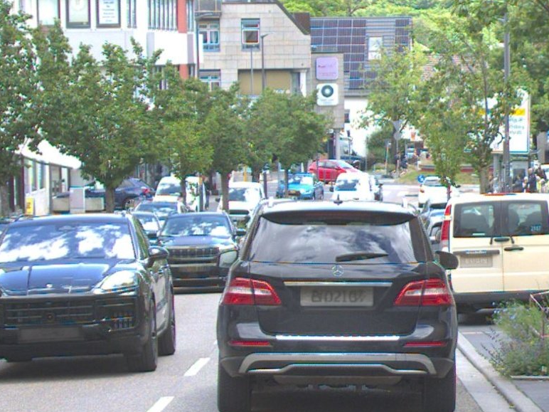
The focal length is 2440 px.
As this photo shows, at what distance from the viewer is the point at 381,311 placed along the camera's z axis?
1861 centimetres

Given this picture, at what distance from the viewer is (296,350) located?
60.3 ft

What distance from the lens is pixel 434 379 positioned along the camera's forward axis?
18.4 meters

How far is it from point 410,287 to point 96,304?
7168 mm

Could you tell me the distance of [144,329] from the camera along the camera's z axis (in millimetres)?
25588

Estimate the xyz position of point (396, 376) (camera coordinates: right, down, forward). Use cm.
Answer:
(92, 128, 1841)

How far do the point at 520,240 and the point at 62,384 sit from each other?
35.7ft

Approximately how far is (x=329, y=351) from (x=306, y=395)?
0.88 m

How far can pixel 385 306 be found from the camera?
60.9ft

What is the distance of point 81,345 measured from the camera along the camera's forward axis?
25302 millimetres

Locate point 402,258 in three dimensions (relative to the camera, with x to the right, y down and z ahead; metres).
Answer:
(0.98, 0.40, 18.67)

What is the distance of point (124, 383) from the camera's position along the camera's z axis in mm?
24882

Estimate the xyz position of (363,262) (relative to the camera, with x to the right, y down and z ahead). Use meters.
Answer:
(0.68, 0.43, 18.53)

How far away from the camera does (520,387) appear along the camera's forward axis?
2374 cm

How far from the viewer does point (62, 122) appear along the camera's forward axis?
1672 inches
